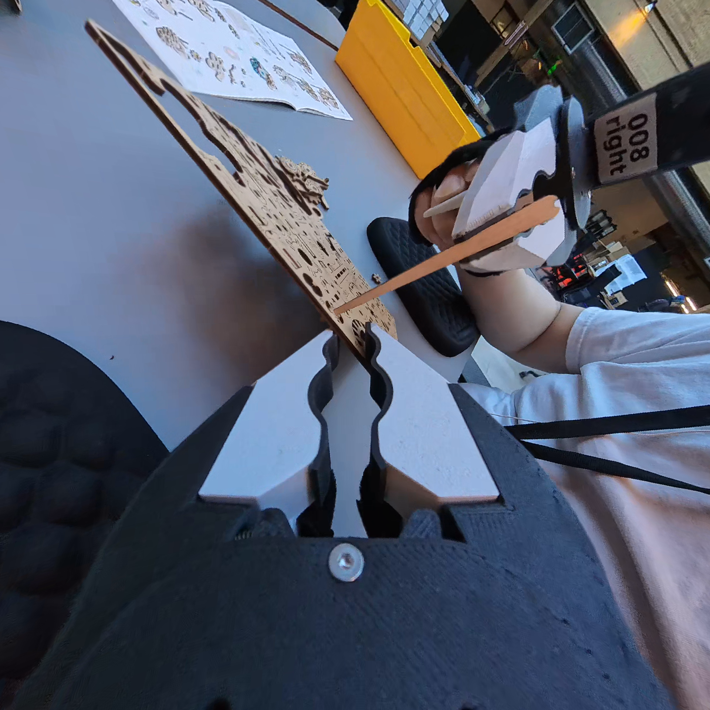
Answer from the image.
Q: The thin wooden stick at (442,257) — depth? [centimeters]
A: Approximately 12.2 cm.
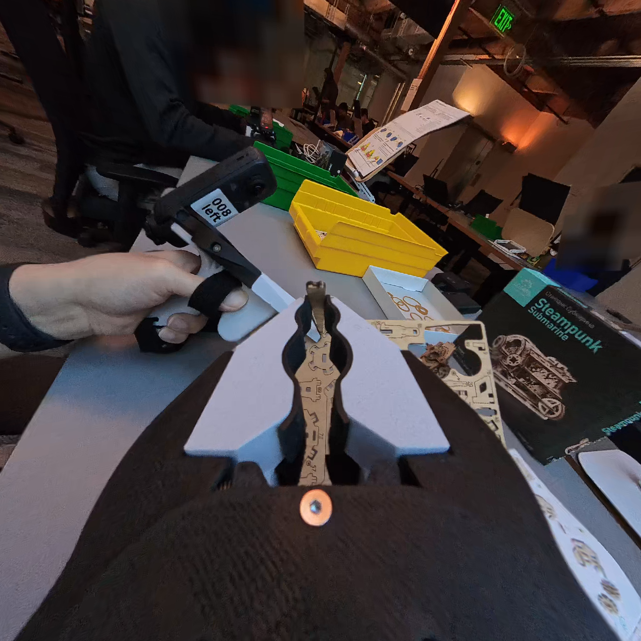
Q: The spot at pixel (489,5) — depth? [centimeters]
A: Approximately 387.3 cm.
